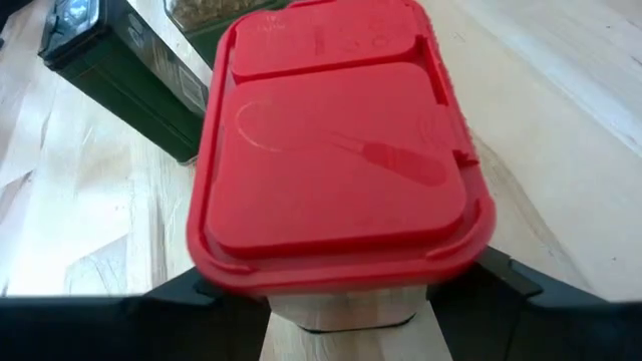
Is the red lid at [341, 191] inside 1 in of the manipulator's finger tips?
No
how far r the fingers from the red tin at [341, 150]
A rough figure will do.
6 cm
